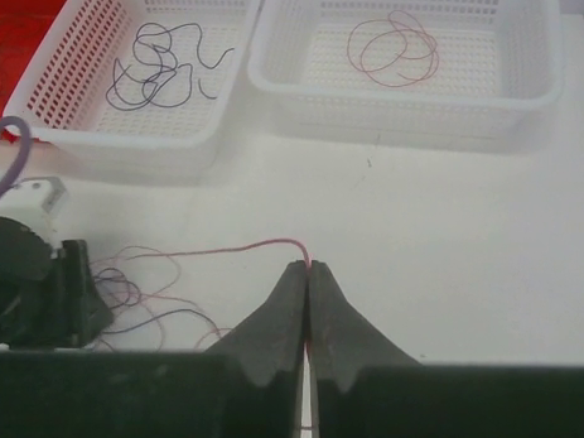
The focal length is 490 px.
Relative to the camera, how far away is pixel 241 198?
2.018 ft

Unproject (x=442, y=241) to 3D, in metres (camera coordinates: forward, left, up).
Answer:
(0.556, -0.172, -0.025)

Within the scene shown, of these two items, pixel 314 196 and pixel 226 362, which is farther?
pixel 314 196

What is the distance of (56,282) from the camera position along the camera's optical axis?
1.430 feet

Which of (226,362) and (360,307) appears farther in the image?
(360,307)

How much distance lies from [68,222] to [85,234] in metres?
0.031

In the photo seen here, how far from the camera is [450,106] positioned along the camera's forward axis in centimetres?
52.2

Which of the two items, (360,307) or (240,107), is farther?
(240,107)

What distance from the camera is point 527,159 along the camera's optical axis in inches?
23.61

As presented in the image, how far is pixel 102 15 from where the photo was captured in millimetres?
721

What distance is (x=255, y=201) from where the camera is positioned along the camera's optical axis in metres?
0.611

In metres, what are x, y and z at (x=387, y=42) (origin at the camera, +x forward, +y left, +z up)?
(0.709, -0.140, 0.260)

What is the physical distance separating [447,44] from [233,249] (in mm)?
427

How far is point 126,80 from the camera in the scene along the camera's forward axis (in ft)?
2.394

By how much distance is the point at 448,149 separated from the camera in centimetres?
61.5

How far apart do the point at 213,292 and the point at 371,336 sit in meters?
0.484

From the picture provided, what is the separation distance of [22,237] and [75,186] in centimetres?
31.5
